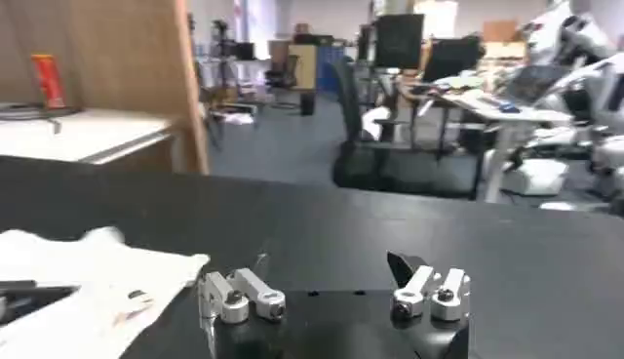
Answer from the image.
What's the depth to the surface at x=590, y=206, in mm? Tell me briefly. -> The surface at x=590, y=206 sits 1974 millimetres from the camera.
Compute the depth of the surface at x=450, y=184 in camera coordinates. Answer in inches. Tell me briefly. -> Seen from the camera, the surface at x=450, y=184 lies at a depth of 110.7 inches.
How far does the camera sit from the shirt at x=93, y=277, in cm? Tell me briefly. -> From the lens, the shirt at x=93, y=277 is about 33.8 centimetres away.
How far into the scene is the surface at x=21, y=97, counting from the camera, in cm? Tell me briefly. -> Measured from the camera, the surface at x=21, y=97 is 150.5 centimetres away.
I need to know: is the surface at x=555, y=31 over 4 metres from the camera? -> no
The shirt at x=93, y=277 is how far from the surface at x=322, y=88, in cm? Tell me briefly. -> The surface at x=322, y=88 and the shirt at x=93, y=277 sit about 716.7 centimetres from each other.
